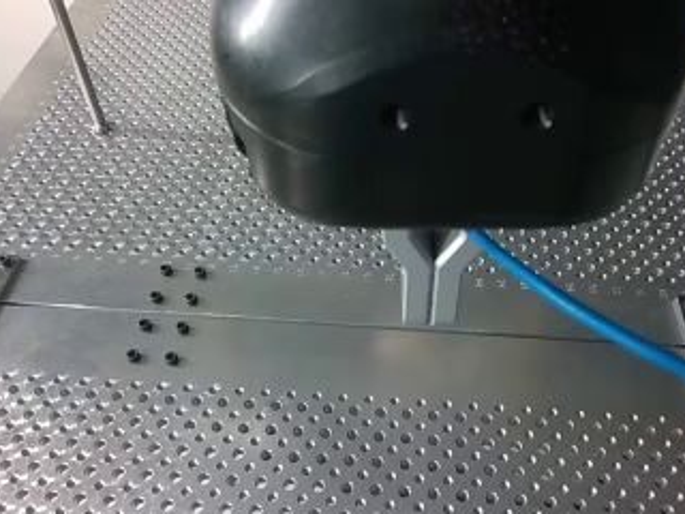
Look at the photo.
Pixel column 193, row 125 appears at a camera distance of 0.728 m.
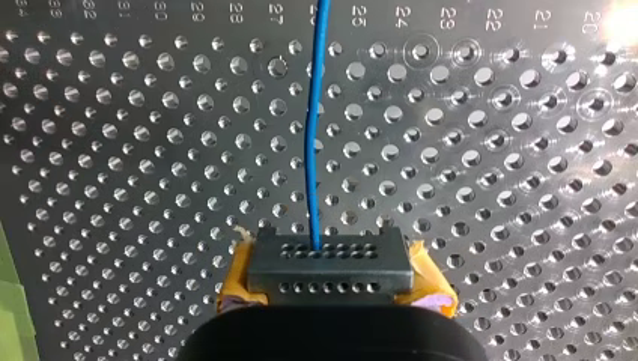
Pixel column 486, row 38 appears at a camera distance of 0.204 m.
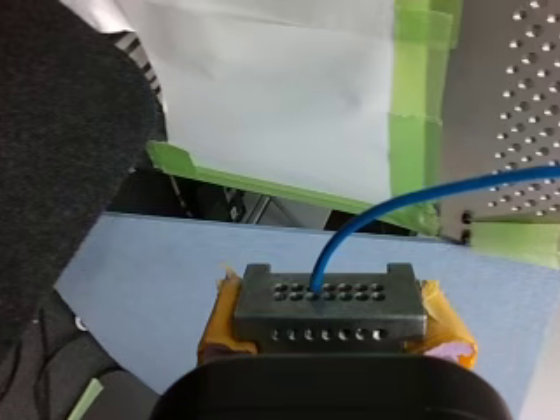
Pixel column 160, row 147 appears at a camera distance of 0.625 m.
